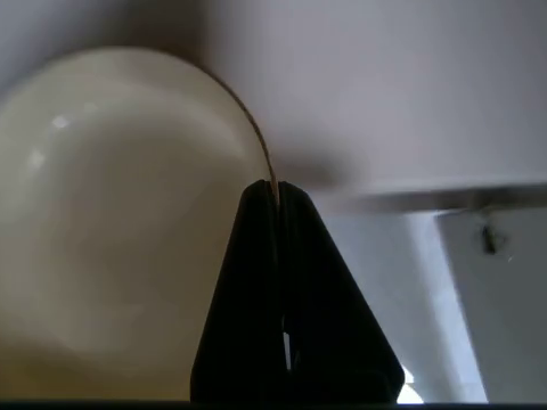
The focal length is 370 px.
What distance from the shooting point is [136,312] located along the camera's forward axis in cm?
16.2

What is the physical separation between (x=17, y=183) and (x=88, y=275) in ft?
0.172

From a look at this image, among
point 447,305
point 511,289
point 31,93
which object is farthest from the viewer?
point 447,305

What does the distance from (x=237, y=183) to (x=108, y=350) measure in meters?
0.091

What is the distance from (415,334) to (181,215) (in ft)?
1.572

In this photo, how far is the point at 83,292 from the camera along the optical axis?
16.2 cm

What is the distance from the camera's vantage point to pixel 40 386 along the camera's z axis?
0.142 meters

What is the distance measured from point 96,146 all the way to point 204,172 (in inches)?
2.09

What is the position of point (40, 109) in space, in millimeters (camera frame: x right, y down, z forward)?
(-105, -43, 160)

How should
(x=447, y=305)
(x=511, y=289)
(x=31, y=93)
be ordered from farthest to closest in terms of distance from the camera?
(x=447, y=305) → (x=511, y=289) → (x=31, y=93)

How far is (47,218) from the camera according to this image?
164 millimetres

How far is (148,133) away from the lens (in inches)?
6.51

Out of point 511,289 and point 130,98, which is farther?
point 511,289

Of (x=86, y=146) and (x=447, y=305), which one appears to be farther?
(x=447, y=305)

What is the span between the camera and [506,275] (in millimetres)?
268

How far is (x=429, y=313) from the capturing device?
539 mm

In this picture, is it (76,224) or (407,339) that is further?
(407,339)

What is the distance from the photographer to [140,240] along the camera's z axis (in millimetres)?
166

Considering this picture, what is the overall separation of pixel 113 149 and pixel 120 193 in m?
0.020

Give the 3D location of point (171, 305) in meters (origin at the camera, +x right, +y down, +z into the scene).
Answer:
(-0.045, 0.044, 0.161)

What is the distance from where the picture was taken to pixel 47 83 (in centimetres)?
15.6

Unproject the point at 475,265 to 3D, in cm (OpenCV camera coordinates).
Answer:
(16.0, 4.8, 30.8)

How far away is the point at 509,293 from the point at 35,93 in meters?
0.312
